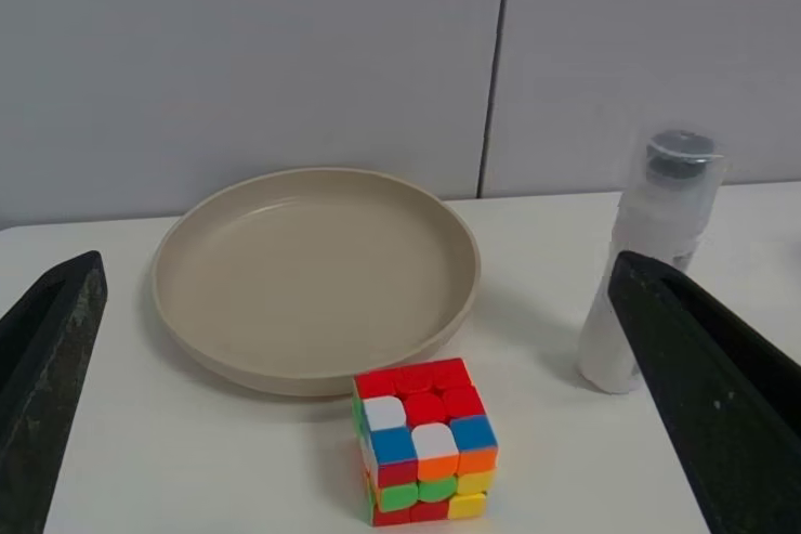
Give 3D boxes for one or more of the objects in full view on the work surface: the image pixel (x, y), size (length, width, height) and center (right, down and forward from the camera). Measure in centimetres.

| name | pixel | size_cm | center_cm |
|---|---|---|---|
| colorful rubik's cube | [429, 446] | [5.9, 5.4, 5.8] | [0.8, 9.1, 34.6] |

